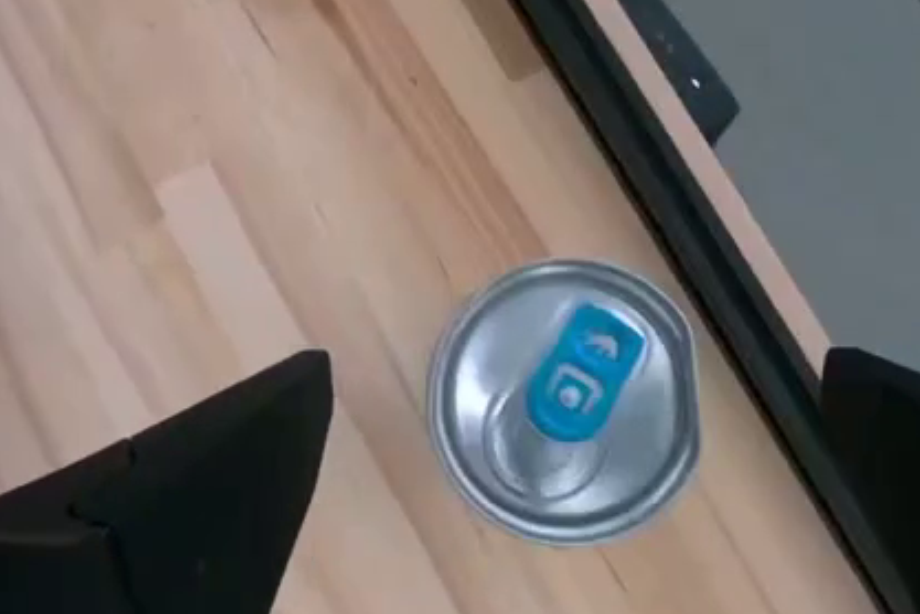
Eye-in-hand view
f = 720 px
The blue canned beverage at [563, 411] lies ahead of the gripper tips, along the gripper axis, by 0.02 m.
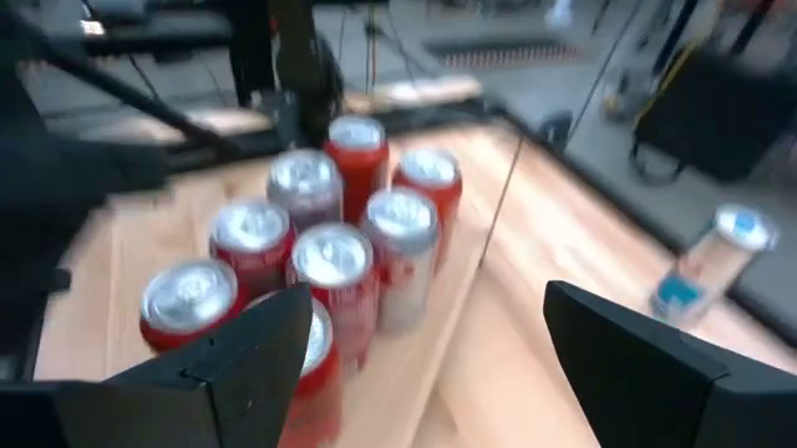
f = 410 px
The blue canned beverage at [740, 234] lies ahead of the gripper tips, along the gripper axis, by 0.26 m.
